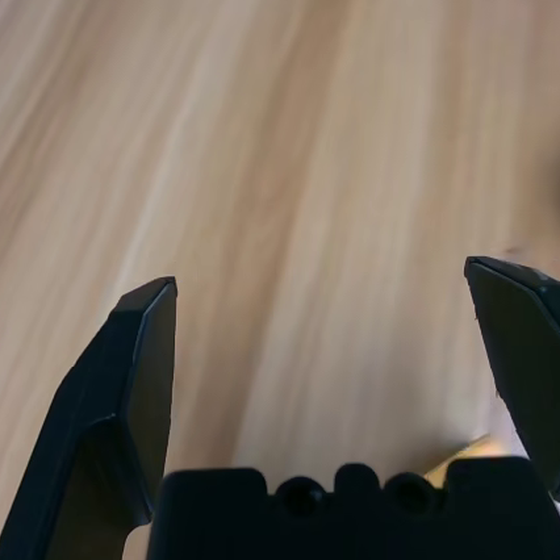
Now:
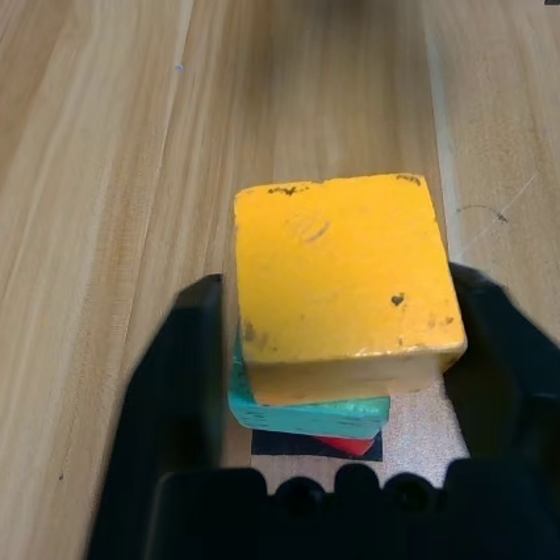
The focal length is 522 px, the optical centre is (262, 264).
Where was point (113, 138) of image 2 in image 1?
[435, 4]
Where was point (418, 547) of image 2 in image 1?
on the gripper
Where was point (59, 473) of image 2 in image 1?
[419, 260]
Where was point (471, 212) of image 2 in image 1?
out of view
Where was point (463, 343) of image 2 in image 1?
out of view
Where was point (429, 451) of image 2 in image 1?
out of view
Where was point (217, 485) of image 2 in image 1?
on the gripper
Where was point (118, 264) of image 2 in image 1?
[453, 104]
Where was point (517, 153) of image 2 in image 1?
out of view
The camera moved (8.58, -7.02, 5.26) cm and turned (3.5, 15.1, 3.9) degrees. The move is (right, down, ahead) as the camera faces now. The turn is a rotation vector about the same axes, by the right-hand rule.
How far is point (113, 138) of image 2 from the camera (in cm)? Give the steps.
Match in image 1: (435, 4)
Lens distortion: small
Without the rotation = (435, 4) rotated by (-3.5, -15.1, -3.9) degrees = (273, 47)
Disparity in x = 273 - 113 = 160 px
Pixels from centre = 273 - 262 = 11 px
Depth = (focal length × move right - pixels from centre × move ahead) / disparity = (522 × 8.58 - 11 × 5.26) / 160 = (4478.76 - 57.86) / 160 = 4420.9 / 160 = 27.6 cm
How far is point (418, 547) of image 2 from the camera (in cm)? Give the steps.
Match in image 1: it moves with the camera, so can't triangulate
Estimated depth ≈ 5.5 cm
